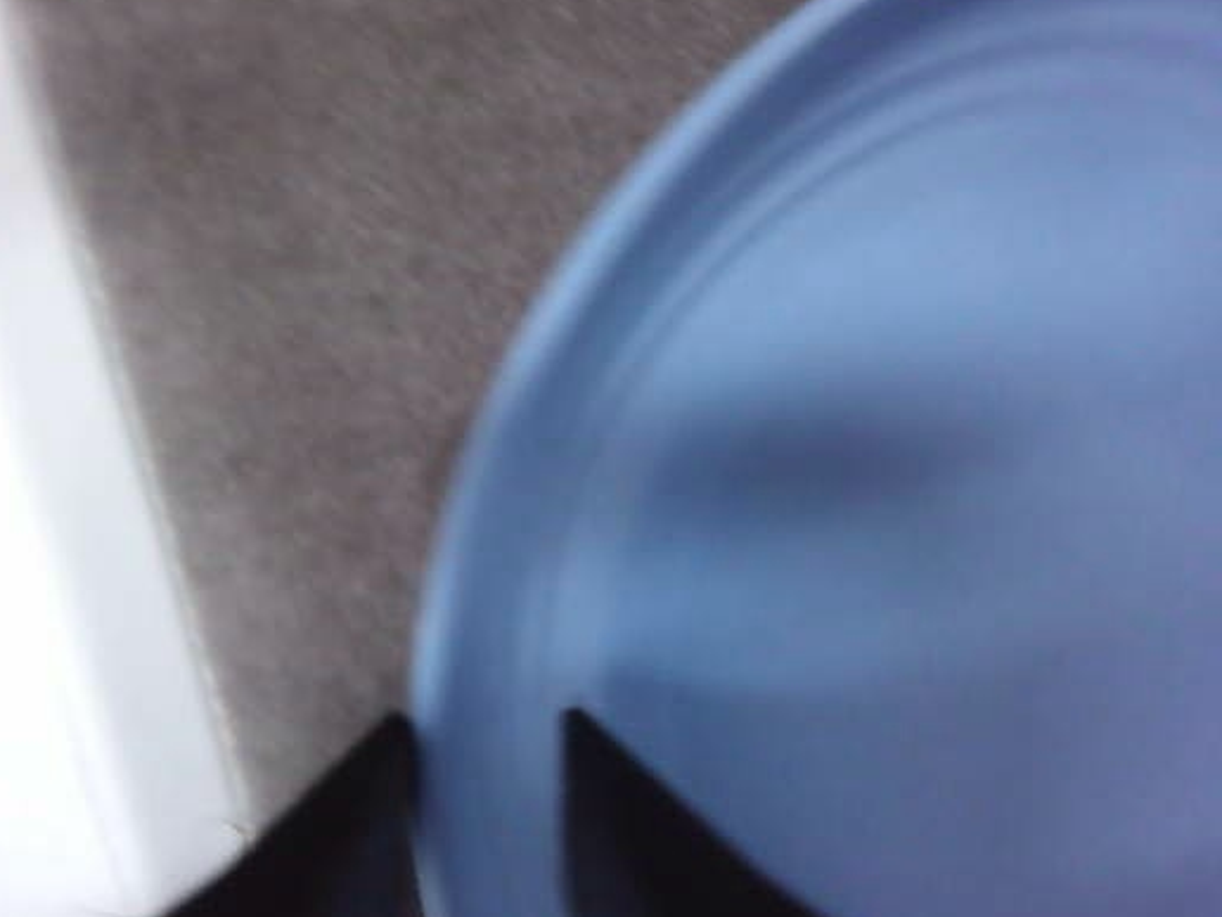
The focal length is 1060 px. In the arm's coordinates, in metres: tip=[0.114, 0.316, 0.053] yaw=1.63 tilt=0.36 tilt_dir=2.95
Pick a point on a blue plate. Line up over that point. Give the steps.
Blue plate: pixel (846, 520)
Going straight down, the gripper lands at: (491, 747)
Gap right in the image ≈ 0.045 m
Gap up in the image ≈ 0.026 m
Image right, in the arm's axes = (cos(yaw), sin(yaw)) = (cos(1.63), sin(1.63)) = (-0.059, 0.998)
Image up, in the arm's axes = (-sin(yaw), cos(yaw)) = (-0.998, -0.059)
Move = gap right · image right + gap up · image up = 0.045 · (-0.059, 0.998) + 0.026 · (-0.998, -0.059) = (-0.029, 0.043) m
New position = tip + move = (0.114, 0.316) + (-0.029, 0.043) = (0.085, 0.359) m
Distance to move = √((-0.029)² + 0.043²) = 0.052 m
Lined up to begin with (within 0.02 m)? 0.052 ≥ 0.02, so no
